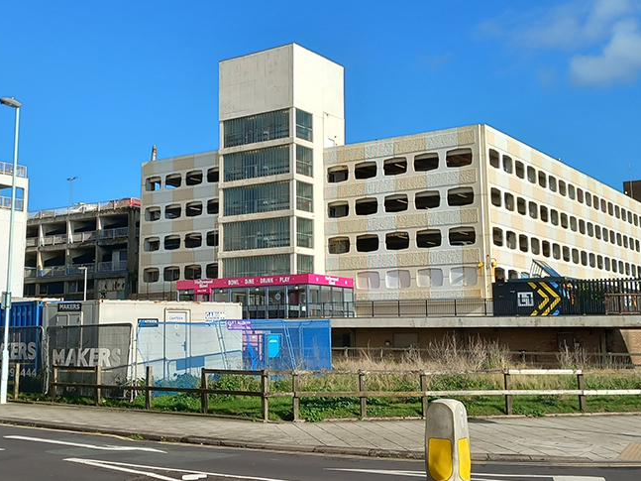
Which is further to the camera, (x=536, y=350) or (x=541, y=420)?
(x=536, y=350)

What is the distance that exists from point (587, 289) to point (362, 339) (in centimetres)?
1704

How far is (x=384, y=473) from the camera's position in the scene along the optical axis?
35.8 ft

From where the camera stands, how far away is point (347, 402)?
18.0m

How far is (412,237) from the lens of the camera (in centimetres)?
5407

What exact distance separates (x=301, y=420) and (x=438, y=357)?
17313mm

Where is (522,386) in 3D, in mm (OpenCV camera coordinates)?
(5908, 4257, 20374)

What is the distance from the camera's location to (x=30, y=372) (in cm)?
2392

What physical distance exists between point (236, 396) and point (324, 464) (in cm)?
824

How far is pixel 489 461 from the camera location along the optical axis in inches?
484

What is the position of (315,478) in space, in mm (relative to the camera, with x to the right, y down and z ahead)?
(-74, 3563, 10430)

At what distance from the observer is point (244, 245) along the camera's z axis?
5741 centimetres

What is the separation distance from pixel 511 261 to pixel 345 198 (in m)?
14.2

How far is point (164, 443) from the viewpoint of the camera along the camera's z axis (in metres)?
14.4

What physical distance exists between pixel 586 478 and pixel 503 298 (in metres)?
29.9

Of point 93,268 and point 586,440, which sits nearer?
point 586,440

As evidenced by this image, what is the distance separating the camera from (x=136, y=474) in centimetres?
1046

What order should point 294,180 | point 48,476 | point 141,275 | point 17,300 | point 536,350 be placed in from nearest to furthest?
point 48,476, point 17,300, point 536,350, point 294,180, point 141,275

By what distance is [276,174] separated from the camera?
56452 mm

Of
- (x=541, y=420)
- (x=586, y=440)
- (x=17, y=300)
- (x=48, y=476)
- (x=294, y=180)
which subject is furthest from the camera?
(x=294, y=180)

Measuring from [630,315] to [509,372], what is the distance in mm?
19782

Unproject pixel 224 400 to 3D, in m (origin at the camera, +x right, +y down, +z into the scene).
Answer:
(-2.67, 4.43, 19.30)
